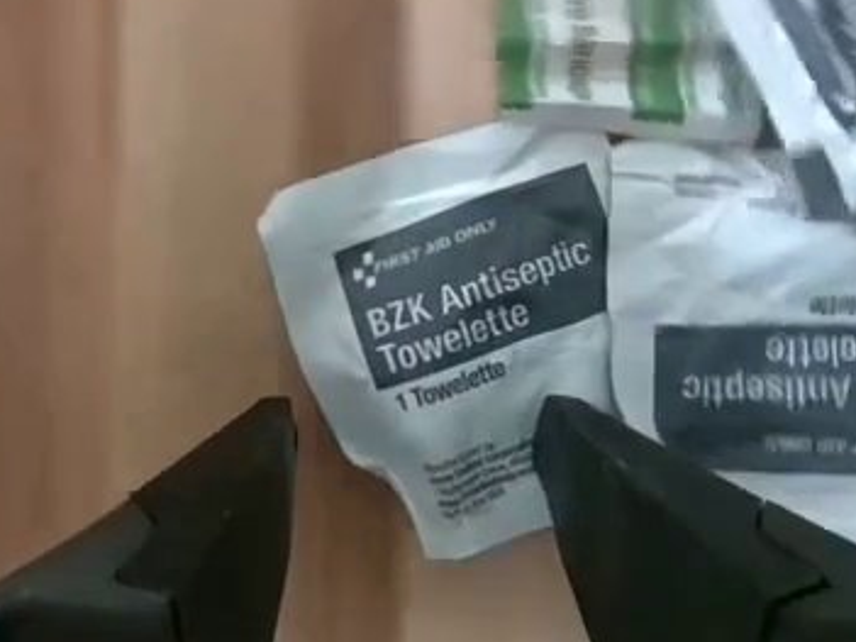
Would the packet near column 435, row 247 go between two walls 0.9 inches apart? (Y/N)
N
From the label near column 808, row 399, how far is the packet near column 435, row 247? Roughly is fine. Say it as you would aloud.
Two inches
